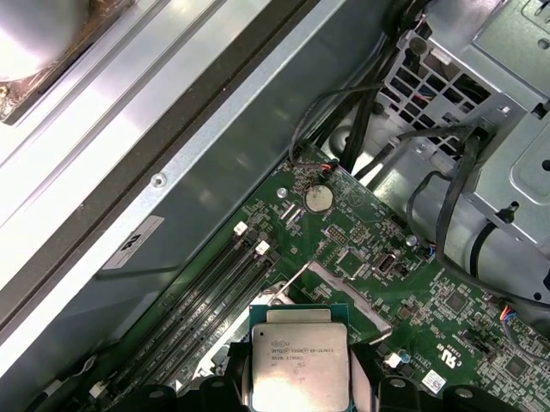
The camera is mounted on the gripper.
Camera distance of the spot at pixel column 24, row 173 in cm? 28.2cm
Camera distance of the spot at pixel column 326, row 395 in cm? 14.6cm
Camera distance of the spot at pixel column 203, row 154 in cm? 10.9cm
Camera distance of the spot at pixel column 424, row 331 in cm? 24.1cm
